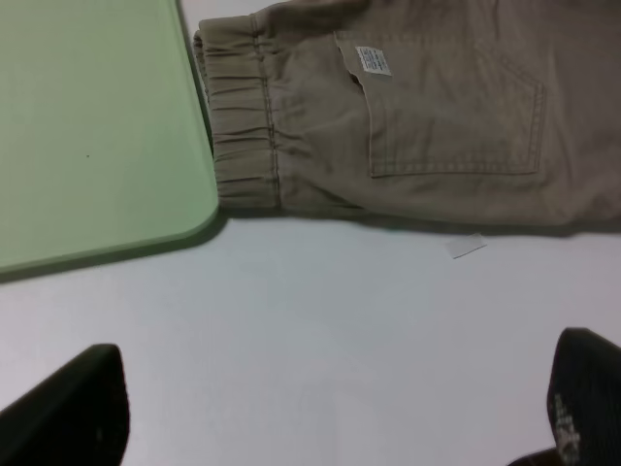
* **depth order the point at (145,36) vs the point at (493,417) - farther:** the point at (145,36)
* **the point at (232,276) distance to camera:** 35.8cm
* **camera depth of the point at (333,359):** 33.7cm
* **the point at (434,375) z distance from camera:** 33.8cm
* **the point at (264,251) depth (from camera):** 36.8cm
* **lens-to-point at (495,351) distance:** 34.9cm
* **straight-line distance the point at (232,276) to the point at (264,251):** 2.6cm
